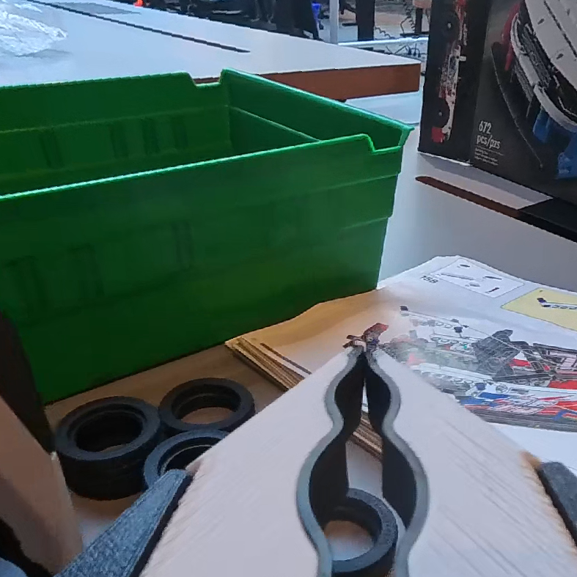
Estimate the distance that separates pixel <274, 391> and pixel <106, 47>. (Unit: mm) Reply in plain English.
Pixel <106, 47> lies at a distance from pixel <274, 391> of about 683 millimetres.
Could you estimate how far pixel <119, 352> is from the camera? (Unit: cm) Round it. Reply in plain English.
The depth of pixel <119, 352> is 31 centimetres.
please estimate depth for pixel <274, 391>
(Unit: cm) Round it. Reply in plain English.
Pixel <274, 391> has a depth from the camera of 30 centimetres.
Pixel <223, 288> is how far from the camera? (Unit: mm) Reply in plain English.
The distance between the lens and pixel <223, 288> is 326 millimetres.
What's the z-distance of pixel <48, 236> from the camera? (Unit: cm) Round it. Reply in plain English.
The distance from the camera to pixel <48, 236> is 27 centimetres.
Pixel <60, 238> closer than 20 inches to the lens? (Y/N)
Y
